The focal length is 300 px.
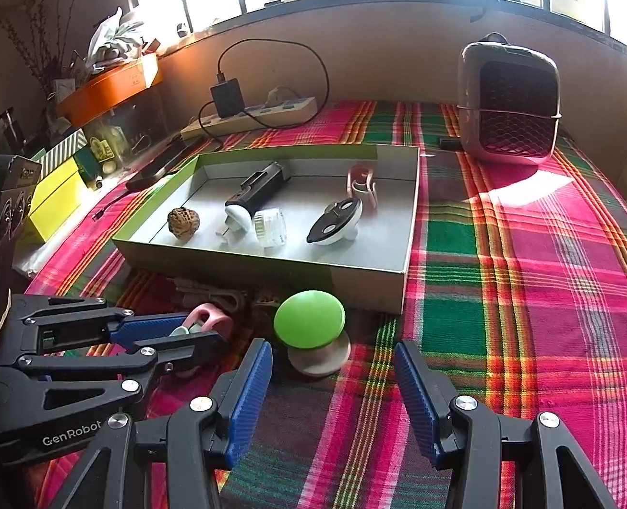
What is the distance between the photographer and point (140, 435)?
60mm

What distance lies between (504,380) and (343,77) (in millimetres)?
528

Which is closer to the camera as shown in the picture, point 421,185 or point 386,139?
point 421,185

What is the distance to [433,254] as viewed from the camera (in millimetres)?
187

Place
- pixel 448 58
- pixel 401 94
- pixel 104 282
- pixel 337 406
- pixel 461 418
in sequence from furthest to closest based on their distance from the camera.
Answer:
pixel 401 94, pixel 448 58, pixel 104 282, pixel 337 406, pixel 461 418

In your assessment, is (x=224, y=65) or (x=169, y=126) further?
(x=169, y=126)

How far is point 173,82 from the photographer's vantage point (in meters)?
0.555

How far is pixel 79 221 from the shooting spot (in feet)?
1.262

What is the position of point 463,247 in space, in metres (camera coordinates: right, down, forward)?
(0.104, -0.006, 0.187)

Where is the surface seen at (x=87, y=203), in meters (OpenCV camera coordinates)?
(-0.433, -0.103, 0.436)

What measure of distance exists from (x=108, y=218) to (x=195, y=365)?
326mm

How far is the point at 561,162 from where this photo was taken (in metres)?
0.261

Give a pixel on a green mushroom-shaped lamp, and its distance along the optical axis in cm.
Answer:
(311, 322), 13.1 cm

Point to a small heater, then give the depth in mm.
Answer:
(508, 104), 212 mm

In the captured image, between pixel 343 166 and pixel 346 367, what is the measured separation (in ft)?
0.611

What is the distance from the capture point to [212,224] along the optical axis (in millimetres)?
258

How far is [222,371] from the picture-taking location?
152mm

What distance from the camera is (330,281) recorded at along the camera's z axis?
156 mm

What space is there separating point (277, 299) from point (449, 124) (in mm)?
366

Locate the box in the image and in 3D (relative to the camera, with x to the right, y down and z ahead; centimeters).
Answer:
(371, 281), at (2.9, 1.4, 14.6)

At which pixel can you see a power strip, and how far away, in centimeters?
(258,112), 45.6 centimeters
